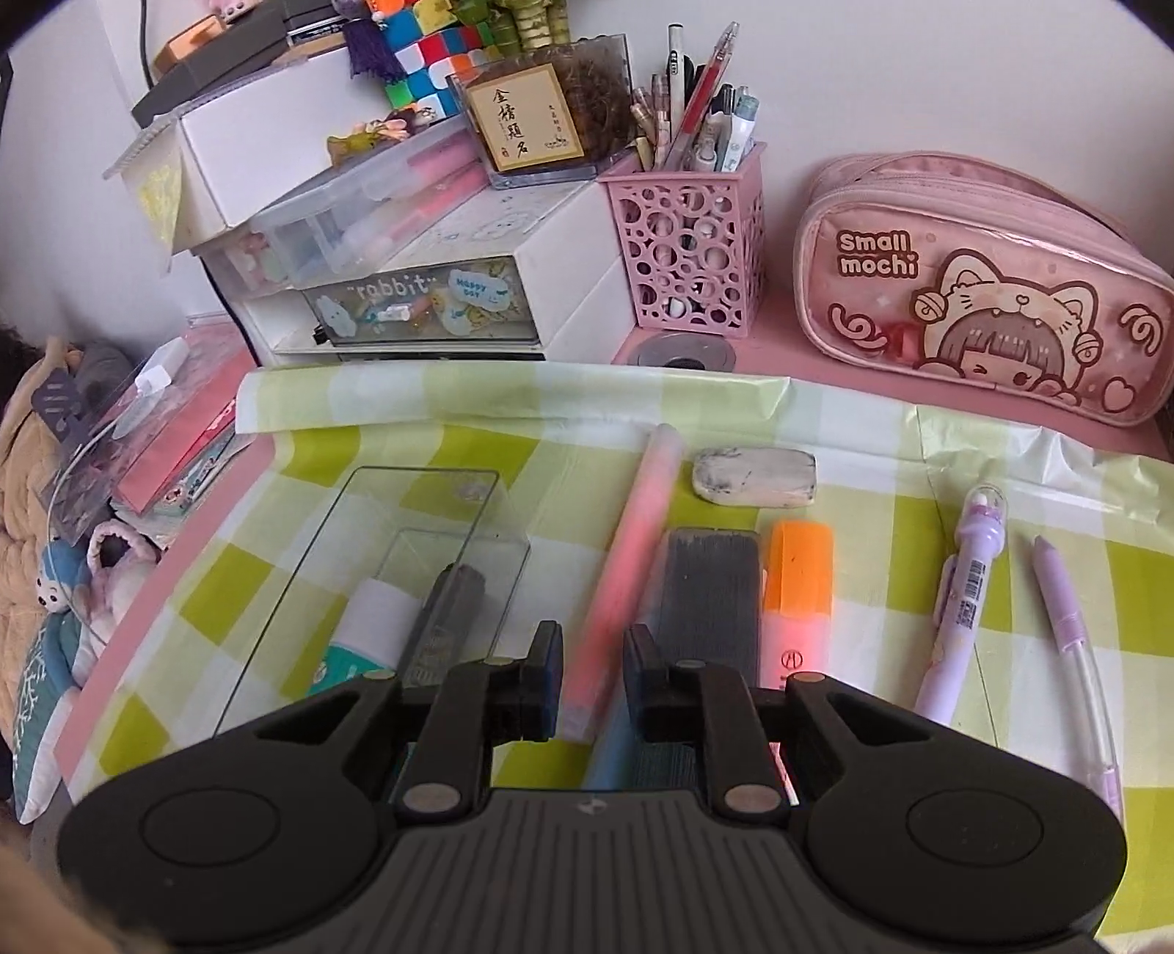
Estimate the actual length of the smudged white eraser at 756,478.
5.1 cm end to end.
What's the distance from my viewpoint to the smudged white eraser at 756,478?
21.0 cm or so.
